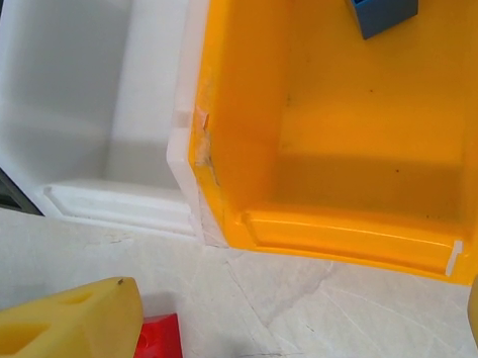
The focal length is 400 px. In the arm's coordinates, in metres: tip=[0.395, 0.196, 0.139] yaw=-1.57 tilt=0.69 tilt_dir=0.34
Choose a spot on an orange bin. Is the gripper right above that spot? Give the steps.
Orange bin: pixel (363, 237)
Where the gripper would land: (357, 260)
Gap right in the image ≈ 0.004 m
Gap up in the image ≈ 0.010 m
Image right, in the arm's axes = (cos(yaw), sin(yaw)) = (cos(-1.57), sin(-1.57)) = (0.001, -1.000)
Image up, in the arm's axes = (-sin(yaw), cos(yaw)) = (1.000, 0.001)
Move = gap right · image right + gap up · image up = 0.004 · (0.001, -1.000) + 0.010 · (1.000, 0.001) = (0.010, -0.004) m
New position = tip + move = (0.395, 0.196) + (0.010, -0.004) = (0.405, 0.192) m
Distance to move = √(0.010² + (-0.004)²) = 0.011 m
Lined up (within 0.02 m)? 0.011 < 0.02, so yes
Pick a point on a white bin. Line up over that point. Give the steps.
White bin: pixel (80, 196)
Where the gripper would land: (357, 260)
Gap right in the image ≈ -0.147 m
Gap up in the image ≈ 0.031 m
Image right, in the arm's axes = (cos(yaw), sin(yaw)) = (cos(-1.57), sin(-1.57)) = (0.001, -1.000)
Image up, in the arm's axes = (-sin(yaw), cos(yaw)) = (1.000, 0.001)
Move = gap right · image right + gap up · image up = -0.147 · (0.001, -1.000) + 0.031 · (1.000, 0.001) = (0.031, 0.147) m
New position = tip + move = (0.395, 0.196) + (0.031, 0.147) = (0.426, 0.343) m
Distance to move = √(0.031² + 0.147²) = 0.150 m
Already lined up (within 0.02 m)? 0.150 ≥ 0.02, so no
